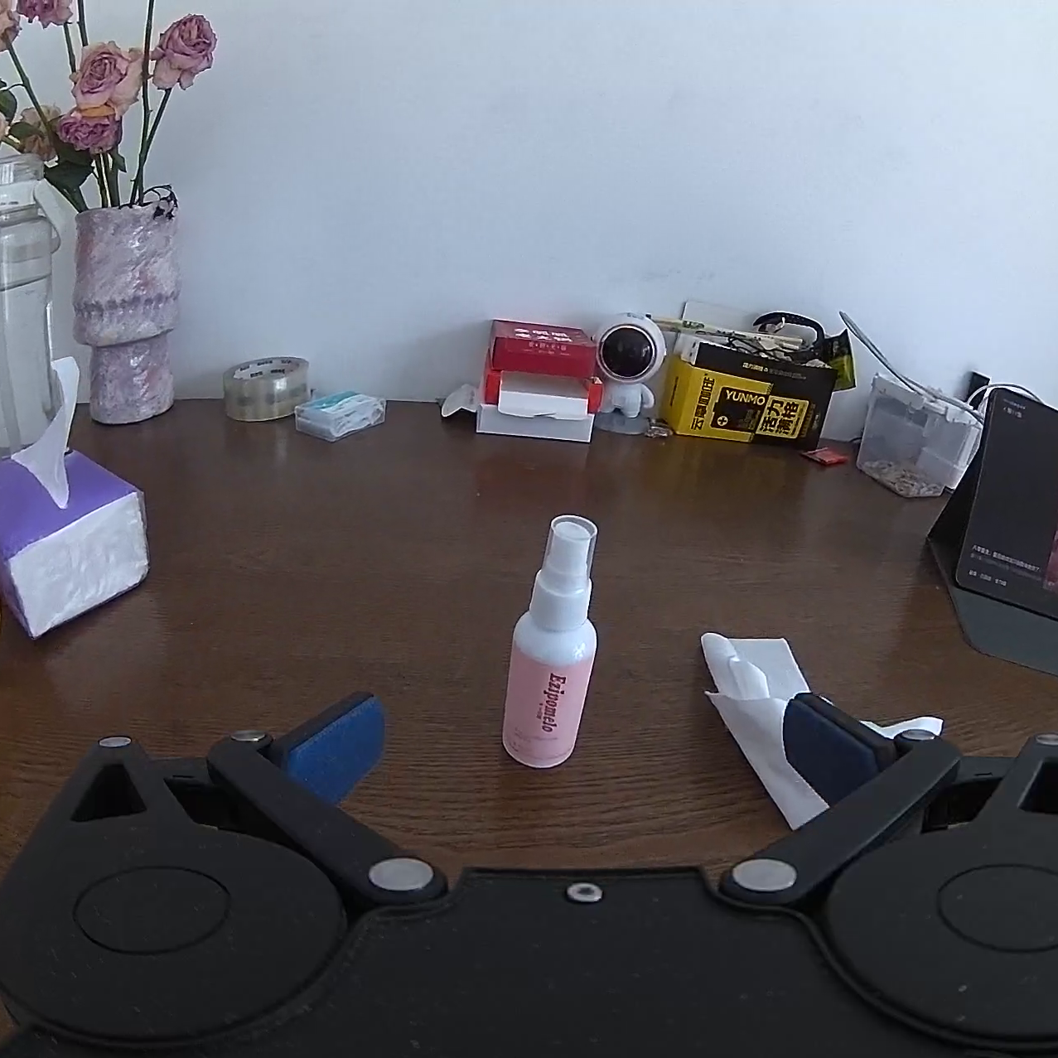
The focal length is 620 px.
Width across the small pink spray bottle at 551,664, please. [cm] It's about 3.2 centimetres across.
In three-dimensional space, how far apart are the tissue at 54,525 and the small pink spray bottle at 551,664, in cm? Around 27.8 centimetres.
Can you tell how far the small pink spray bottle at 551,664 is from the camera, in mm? The depth is 232 millimetres.
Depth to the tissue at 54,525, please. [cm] It's 24.1 centimetres away.
